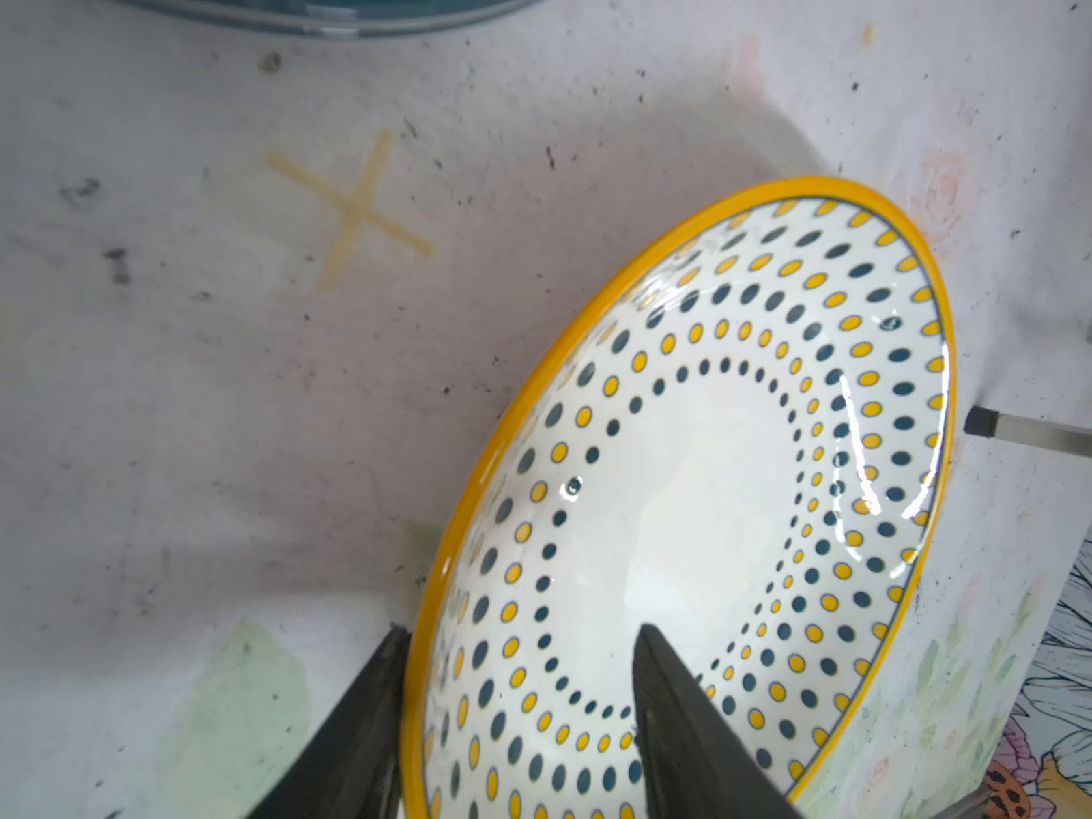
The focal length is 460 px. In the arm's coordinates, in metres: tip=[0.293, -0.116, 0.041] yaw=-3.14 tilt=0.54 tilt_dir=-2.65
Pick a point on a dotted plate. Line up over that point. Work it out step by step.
Dotted plate: at (703, 487)
Spot straight below the gripper: (484, 604)
Offset right in the image ≈ 0.080 m
Offset up in the image ≈ 0.010 m
Image right, in the arm's axes = (cos(yaw), sin(yaw)) = (cos(-3.14), sin(-3.14)) = (-1.000, -0.002)
Image up, in the arm's axes = (-sin(yaw), cos(yaw)) = (0.002, -1.000)
Move = offset right × image right + offset up × image up = 0.080 × (-1.000, -0.002) + 0.010 × (0.002, -1.000) = (-0.080, -0.010) m
Target = tip + move = (0.293, -0.116) + (-0.080, -0.010) = (0.213, -0.126) m
Length of the move = √((-0.080)² + (-0.010)²) = 0.081 m
Lined up already (within 0.02 m)? 0.081 ≥ 0.02, so no
